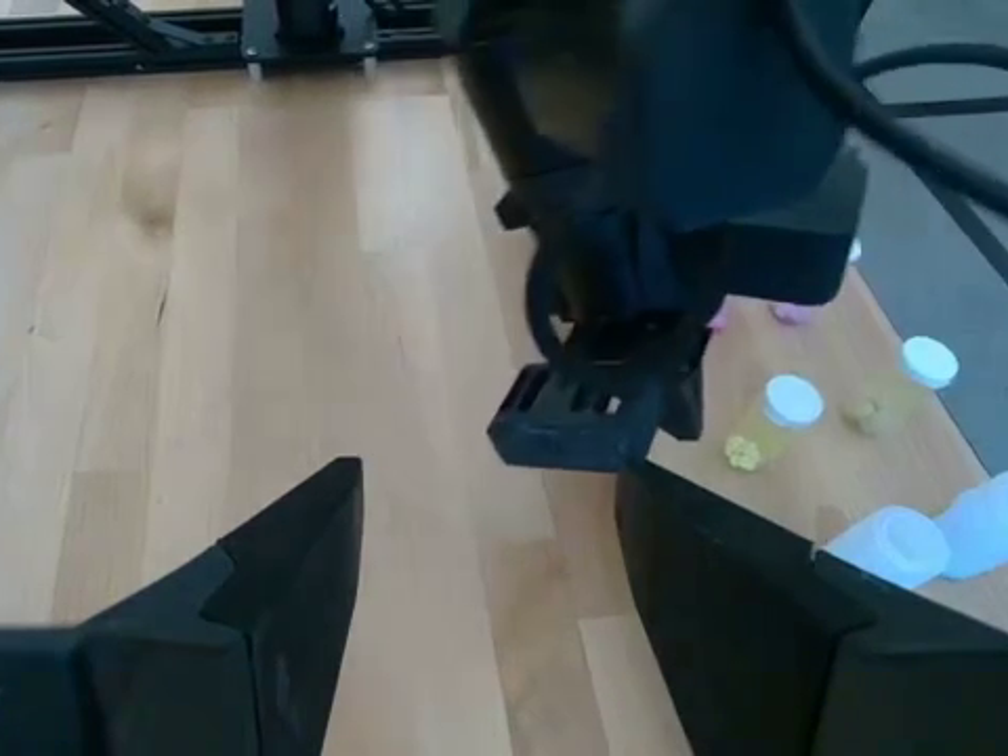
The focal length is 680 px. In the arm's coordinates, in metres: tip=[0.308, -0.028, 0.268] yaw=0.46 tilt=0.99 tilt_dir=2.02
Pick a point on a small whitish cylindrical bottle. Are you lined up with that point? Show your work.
Small whitish cylindrical bottle: at (786, 412)
Where the gripper would land if lowered straight down: (438, 739)
Gap right in the image ~ 0.164 m
Gap up in the image ~ 0.124 m
Image right, in the arm's axes = (cos(yaw), sin(yaw)) = (cos(0.46), sin(0.46)) = (0.896, 0.444)
Image up, in the arm's axes = (-sin(yaw), cos(yaw)) = (-0.444, 0.896)
Move = gap right * image right + gap up * image up = 0.164 * (0.896, 0.444) + 0.124 * (-0.444, 0.896) = (0.092, 0.184) m
Goal = tip + move = (0.308, -0.028) + (0.092, 0.184) = (0.400, 0.156) m
Length of the move = sqrt(0.092**2 + 0.184**2) = 0.206 m
Lined up (within 0.02 m)? 0.206 >= 0.02, so no
